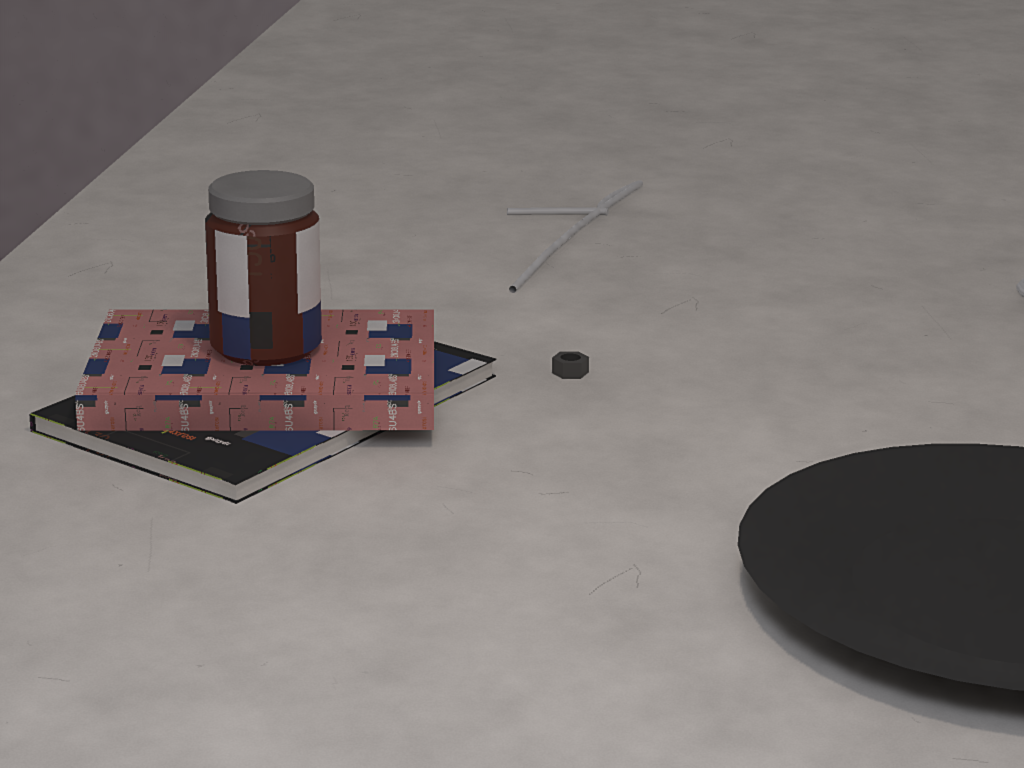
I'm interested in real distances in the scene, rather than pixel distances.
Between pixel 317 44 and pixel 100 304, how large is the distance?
2.415ft

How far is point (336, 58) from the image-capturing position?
2.035 m

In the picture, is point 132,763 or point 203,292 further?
point 203,292

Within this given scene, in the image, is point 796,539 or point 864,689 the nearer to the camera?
point 864,689

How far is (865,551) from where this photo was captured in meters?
1.079

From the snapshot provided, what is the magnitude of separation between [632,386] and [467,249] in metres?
0.270

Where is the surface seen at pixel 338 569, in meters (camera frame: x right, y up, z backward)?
(-0.084, -0.090, -1.062)

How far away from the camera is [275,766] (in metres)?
0.896

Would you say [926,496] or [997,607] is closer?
[997,607]

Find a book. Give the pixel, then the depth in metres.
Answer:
(223,393), 1.182 metres

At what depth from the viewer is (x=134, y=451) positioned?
3.834ft

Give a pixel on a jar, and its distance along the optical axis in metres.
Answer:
(263, 267), 1.191 metres

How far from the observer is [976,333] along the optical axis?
4.520 feet

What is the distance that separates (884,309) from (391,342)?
350mm

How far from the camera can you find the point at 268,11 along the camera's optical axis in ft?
11.954

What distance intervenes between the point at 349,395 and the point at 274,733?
0.982ft

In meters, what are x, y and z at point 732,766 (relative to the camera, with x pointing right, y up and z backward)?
(0.091, -0.157, -0.901)

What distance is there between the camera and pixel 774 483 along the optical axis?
116.2 cm

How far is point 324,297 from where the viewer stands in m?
1.424
